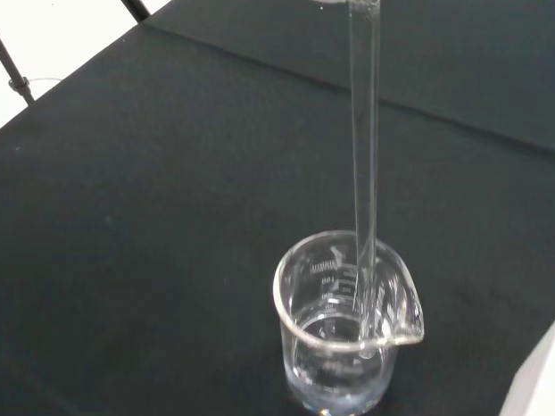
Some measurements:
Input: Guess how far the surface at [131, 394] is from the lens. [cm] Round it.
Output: That's 33 centimetres.
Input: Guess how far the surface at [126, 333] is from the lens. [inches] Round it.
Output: Roughly 14 inches from the viewpoint.
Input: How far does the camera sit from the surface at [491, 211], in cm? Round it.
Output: Approximately 41 centimetres.
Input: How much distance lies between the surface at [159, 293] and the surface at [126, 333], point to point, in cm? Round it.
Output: About 3 centimetres apart.
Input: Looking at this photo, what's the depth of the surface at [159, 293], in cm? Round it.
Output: That's 38 centimetres.
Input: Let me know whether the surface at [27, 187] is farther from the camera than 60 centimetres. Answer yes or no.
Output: no
